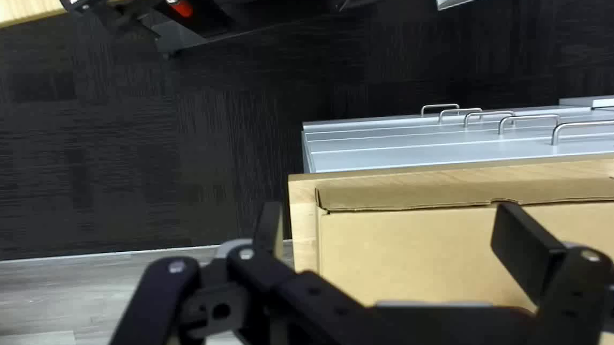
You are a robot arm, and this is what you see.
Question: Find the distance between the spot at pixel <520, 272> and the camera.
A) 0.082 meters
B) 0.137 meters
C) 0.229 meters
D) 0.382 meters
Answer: B

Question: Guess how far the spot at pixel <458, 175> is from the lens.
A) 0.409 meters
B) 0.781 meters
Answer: A

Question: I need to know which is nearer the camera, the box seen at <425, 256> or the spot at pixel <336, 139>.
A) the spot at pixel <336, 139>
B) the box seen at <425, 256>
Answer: B

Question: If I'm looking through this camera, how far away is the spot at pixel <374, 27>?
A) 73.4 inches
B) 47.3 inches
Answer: B

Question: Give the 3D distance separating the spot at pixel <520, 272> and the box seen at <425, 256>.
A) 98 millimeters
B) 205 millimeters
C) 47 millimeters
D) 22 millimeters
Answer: B

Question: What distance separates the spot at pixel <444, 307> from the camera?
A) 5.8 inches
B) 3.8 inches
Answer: B

